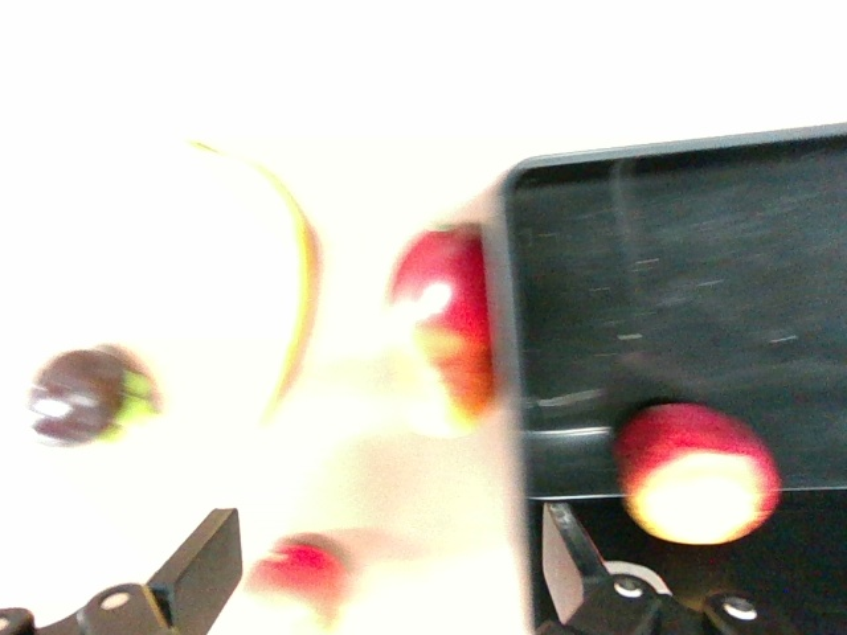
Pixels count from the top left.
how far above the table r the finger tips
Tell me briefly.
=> The drop is 16.0 centimetres.
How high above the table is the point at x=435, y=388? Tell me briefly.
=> Its height is 5.3 centimetres.
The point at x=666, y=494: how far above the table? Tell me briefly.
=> Its height is 6.7 centimetres.
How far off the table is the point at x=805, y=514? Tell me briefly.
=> It's 1.9 centimetres up.
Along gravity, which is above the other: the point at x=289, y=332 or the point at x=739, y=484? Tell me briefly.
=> It's the point at x=739, y=484.
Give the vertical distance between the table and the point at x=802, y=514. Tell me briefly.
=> Its height is 1.9 centimetres.
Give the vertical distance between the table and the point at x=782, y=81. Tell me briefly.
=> Its height is 0.0 centimetres.
